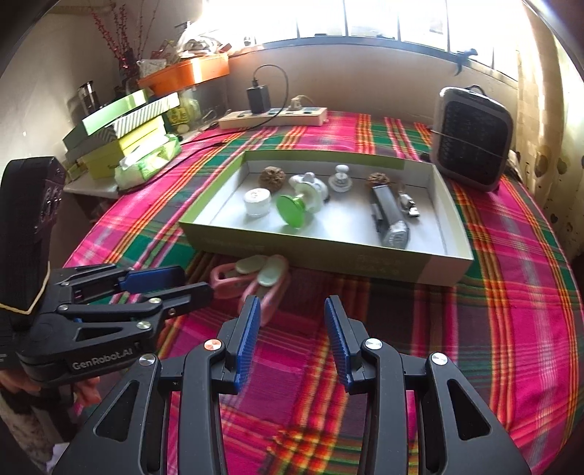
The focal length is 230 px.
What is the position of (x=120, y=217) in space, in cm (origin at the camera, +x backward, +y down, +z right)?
(-27.9, -4.4, -26.8)

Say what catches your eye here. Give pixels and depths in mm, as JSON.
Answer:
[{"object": "shallow green box", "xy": [329, 255], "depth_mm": 157}, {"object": "tissue pack", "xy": [145, 160], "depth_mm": 324}, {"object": "black torch", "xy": [390, 219], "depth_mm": 168}, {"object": "grey heater", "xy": [471, 146], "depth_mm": 197}]

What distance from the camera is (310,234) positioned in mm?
203

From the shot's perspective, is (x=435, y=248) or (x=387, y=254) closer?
(x=387, y=254)

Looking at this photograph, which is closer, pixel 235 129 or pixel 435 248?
pixel 435 248

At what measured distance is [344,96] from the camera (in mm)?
509

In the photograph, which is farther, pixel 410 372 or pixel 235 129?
pixel 235 129

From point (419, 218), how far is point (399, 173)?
6.6 centimetres

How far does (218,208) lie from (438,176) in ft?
0.802

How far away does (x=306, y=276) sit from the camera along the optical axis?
0.573 feet

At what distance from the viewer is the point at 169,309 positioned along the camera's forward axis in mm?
120

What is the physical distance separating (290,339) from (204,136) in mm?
505

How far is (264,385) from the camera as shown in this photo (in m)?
0.121

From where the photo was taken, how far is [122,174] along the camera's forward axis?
0.315m

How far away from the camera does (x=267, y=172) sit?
238 mm

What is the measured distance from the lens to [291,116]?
1.369ft

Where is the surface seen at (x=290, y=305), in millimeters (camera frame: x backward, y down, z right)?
(-159, 44, 0)

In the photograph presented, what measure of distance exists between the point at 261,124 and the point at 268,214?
314mm
